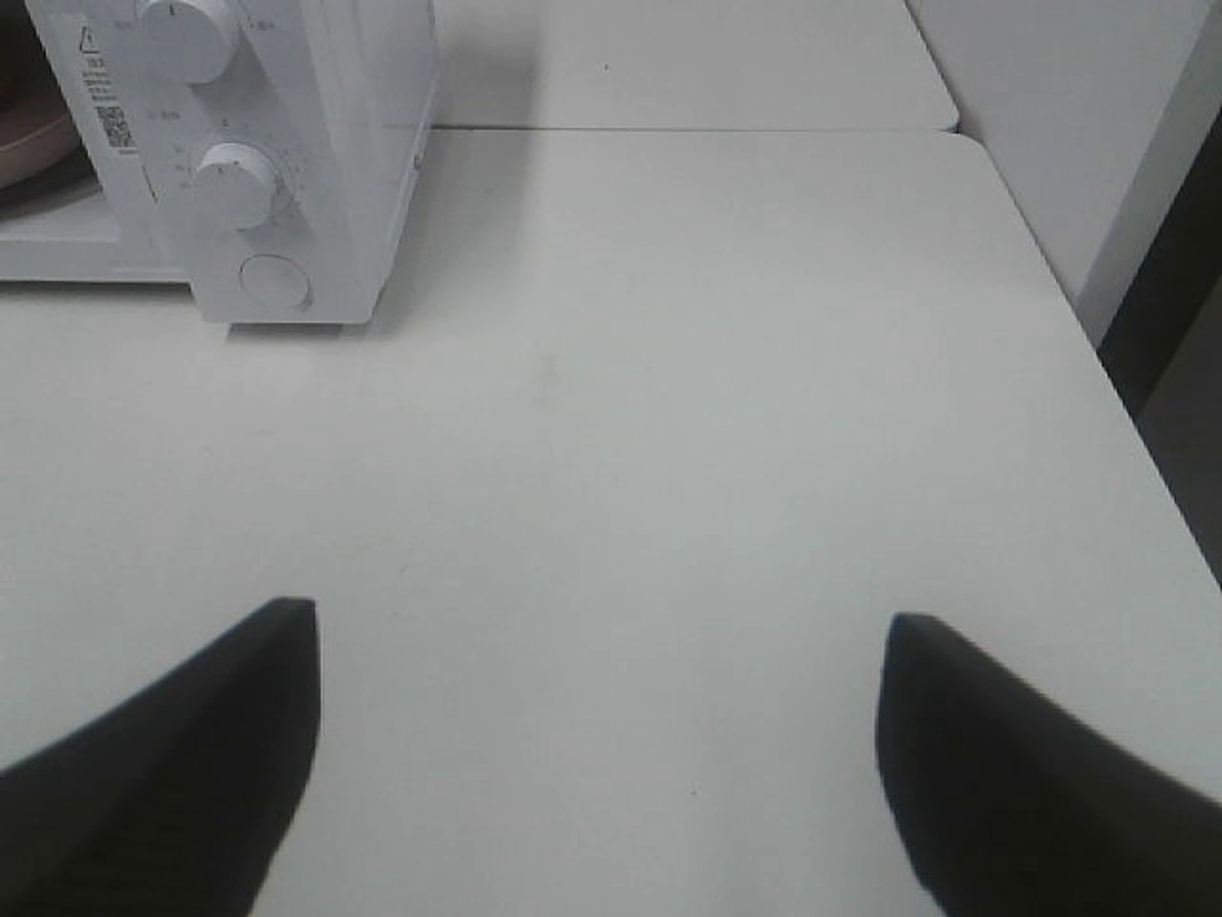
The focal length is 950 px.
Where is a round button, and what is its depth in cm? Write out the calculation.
Location: (193, 37)
Edges: (146, 42), (237, 42)
Span in pixels = 237 - 146 = 91 px
Actual span ~ 3.6 cm
Depth = focal length * actual span / span in pixels = 950 * 3.6 / 91 = 37.6 cm
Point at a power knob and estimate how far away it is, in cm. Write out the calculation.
Location: (239, 190)
Edges: (210, 217), (264, 155)
Span in pixels = sqrt((264 - 210)**2 + (217 - 155)**2) = 82 px
Actual span ~ 4.0 cm
Depth = focal length * actual span / span in pixels = 950 * 4.0 / 82 = 46.3 cm
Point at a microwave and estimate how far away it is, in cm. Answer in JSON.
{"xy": [226, 148], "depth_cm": 44.5}
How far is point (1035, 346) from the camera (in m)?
0.536
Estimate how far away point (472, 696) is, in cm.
38.7
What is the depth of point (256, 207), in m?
0.453
